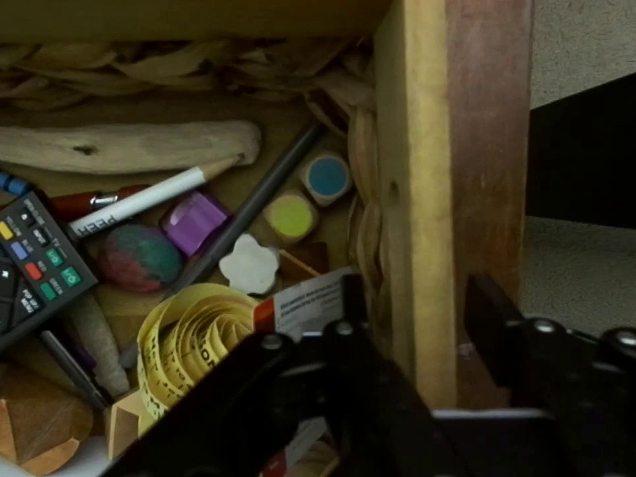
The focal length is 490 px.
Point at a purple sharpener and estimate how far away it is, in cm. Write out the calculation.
Location: (196, 217)
Edges: (172, 243), (213, 198)
Size in pixels = √((213 - 172)² + (243 - 198)²) = 61 px
Physical size ≈ 2.7 cm
Depth = focal length · physical size / size in pixels = 490 · 2.7 / 61 = 21.7 cm
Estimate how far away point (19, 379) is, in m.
0.218
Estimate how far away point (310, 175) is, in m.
0.215
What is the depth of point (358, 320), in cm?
13.4
